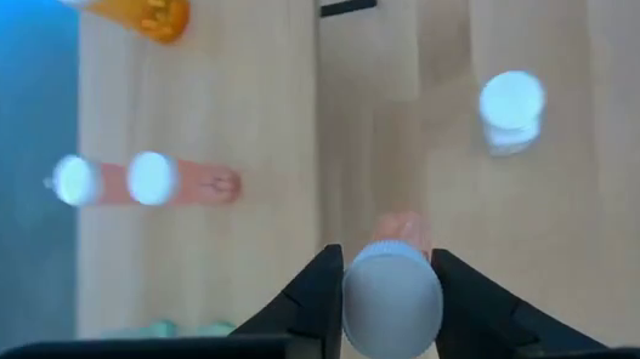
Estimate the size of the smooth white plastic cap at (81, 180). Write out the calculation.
Actual size: about 2.7 cm
Edge pixels: (52, 180), (101, 180)
Size in pixels = 101 - 52 = 49 px
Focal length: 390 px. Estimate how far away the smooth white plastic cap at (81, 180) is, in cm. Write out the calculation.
Distance from the camera = focal length * actual size / size in pixels = 390 * 2.7 / 49 = 21.5 cm
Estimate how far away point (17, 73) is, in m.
1.920
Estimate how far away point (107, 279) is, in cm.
27.9
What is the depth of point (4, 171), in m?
1.922
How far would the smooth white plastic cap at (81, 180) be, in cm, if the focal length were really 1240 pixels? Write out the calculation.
Distance from the camera = focal length * actual size / size in pixels = 1240 * 2.7 / 49 = 68.3 cm
